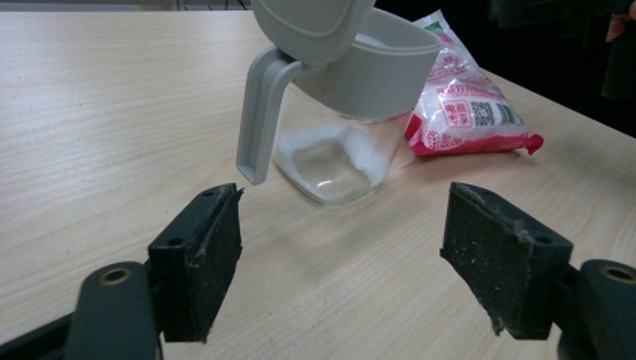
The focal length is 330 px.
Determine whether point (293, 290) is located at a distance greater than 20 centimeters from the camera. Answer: no
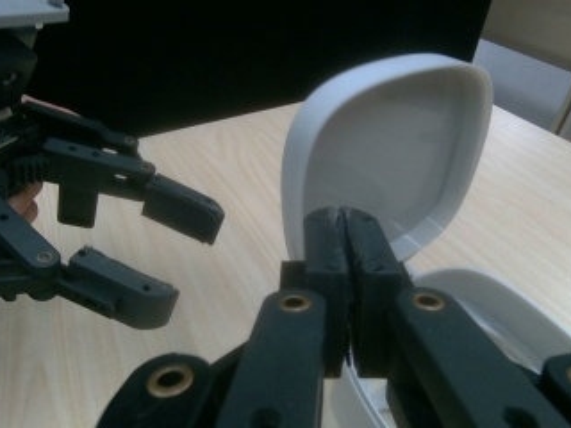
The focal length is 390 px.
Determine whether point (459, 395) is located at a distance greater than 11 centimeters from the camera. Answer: no
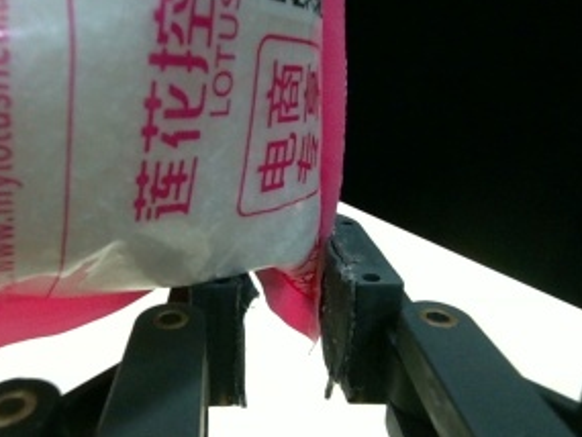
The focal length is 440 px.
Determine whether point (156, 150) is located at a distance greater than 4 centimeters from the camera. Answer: yes
